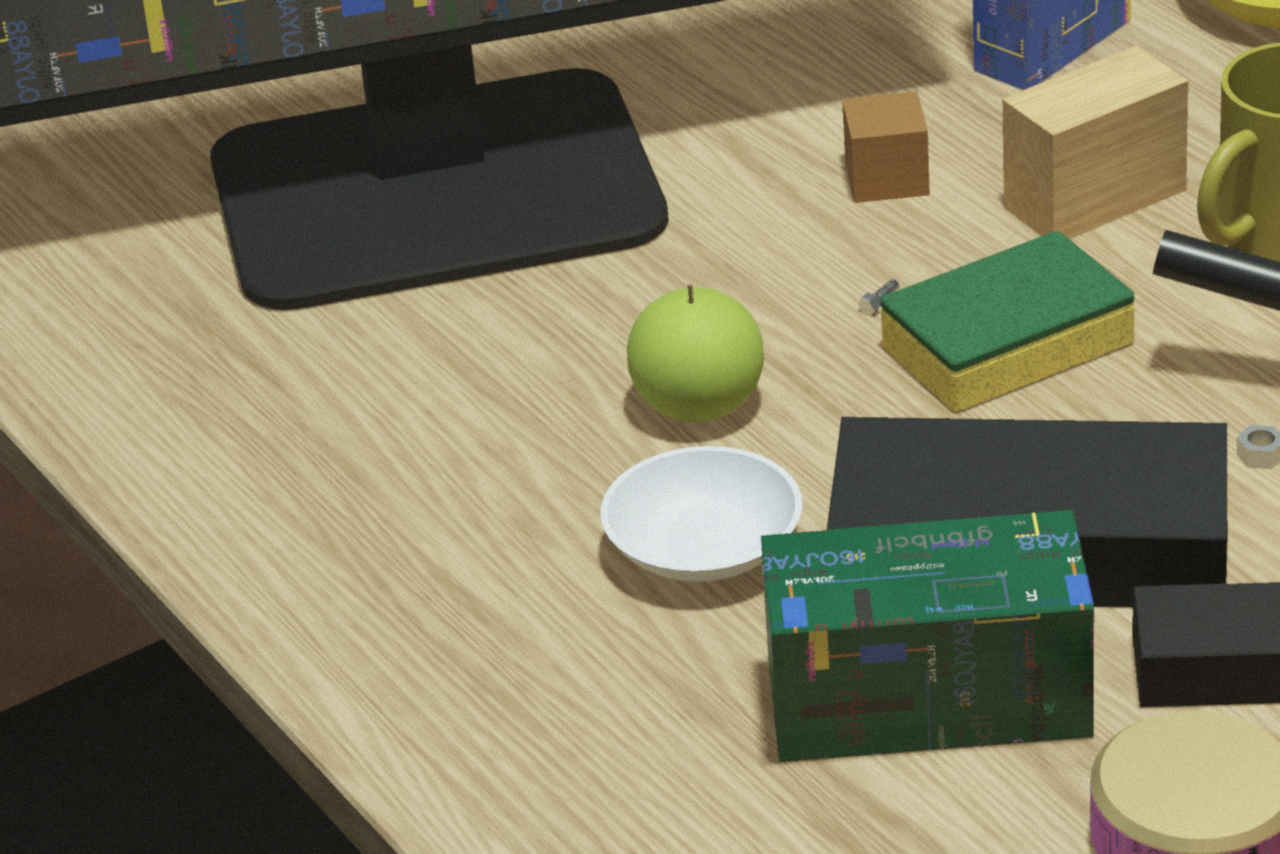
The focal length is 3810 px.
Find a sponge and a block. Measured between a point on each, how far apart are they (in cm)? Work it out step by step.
Sponge: at (1007, 320), depth ≈ 179.7 cm
Block: at (1095, 143), depth ≈ 187.8 cm
Offset in the image plane ≈ 10.3 cm
Depth offset = 187.8 − 179.7 = 8.1 cm
Straight-line distance = √(offset in the image plane² + depth offset²) = √(10.3² + 8.1²) = 13.1 cm
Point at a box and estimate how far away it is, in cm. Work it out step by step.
Position in the image: (928, 636)
Edge pixels: (768, 648), (1093, 622)
Size in pixels = √((1093 − 768)² + (648 − 622)²) = 326 px
Physical size ≈ 13.4 cm
Distance from the camera = focal length × physical size / size in pixels = 3810 × 13.4 / 326 = 156.6 cm
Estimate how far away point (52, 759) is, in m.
2.578
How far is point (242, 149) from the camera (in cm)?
200.5
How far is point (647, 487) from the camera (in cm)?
173.7
